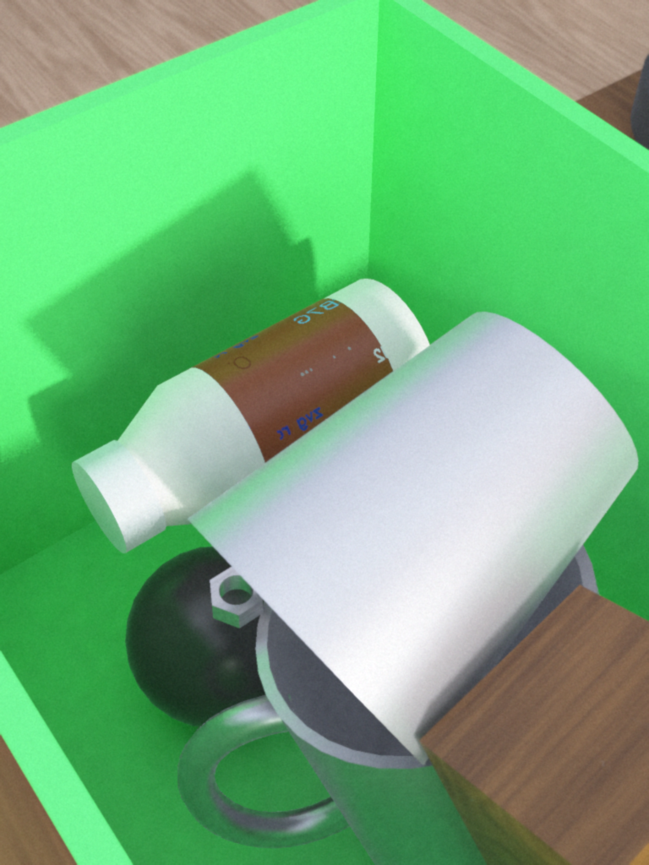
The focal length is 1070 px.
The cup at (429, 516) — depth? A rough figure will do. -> About 211 millimetres.
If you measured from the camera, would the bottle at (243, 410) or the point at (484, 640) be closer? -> The point at (484, 640).
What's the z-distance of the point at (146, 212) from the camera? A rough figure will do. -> About 318 millimetres.
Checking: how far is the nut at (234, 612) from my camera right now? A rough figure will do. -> About 269 millimetres.
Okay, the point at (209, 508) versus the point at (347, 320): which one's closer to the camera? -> The point at (209, 508).
